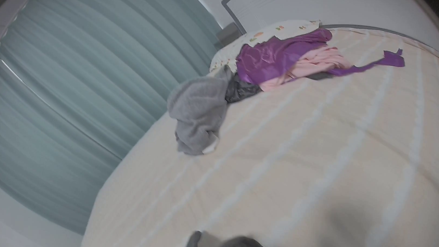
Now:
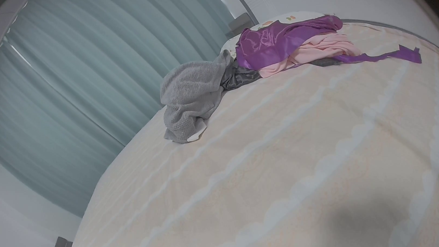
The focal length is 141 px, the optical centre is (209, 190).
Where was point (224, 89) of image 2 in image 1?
[228, 102]
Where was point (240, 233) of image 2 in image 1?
[275, 228]
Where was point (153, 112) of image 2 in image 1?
[147, 124]
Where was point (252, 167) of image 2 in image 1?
[273, 174]
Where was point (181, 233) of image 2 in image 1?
[219, 236]
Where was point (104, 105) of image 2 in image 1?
[99, 119]
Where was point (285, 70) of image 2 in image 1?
[284, 84]
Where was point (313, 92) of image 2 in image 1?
[313, 106]
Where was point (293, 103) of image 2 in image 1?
[298, 117]
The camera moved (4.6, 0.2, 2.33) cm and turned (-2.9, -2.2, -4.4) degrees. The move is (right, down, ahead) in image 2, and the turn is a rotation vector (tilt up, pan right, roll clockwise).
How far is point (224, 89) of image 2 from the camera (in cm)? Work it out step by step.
Same point in image 1: (228, 102)
Lens distortion: too large to triangulate
Depth by eye ≈ 31.9 cm
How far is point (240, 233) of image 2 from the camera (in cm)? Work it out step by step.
Same point in image 1: (275, 228)
Lens distortion: too large to triangulate
Depth by eye ≈ 11.3 cm
